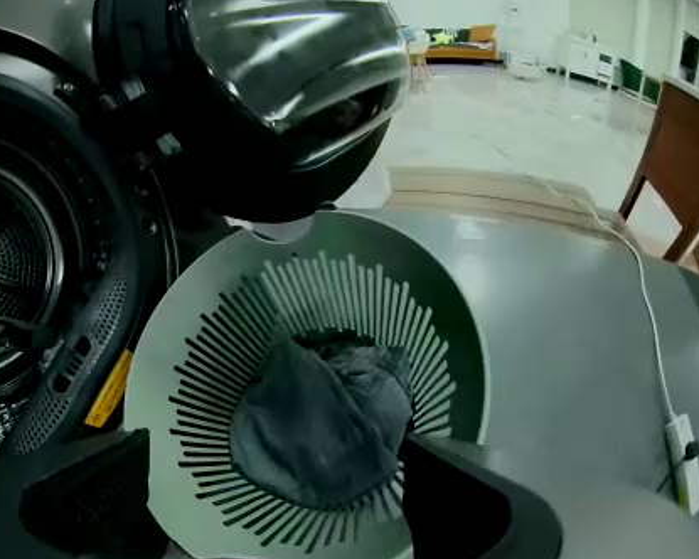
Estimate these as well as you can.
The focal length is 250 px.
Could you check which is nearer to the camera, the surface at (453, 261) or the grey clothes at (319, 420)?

The grey clothes at (319, 420).

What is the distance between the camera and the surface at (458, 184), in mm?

1044mm.

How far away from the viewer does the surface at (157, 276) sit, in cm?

25.1cm.

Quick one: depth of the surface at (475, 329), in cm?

18.4cm.

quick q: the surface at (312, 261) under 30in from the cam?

Yes.

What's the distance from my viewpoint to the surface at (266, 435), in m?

0.304m.

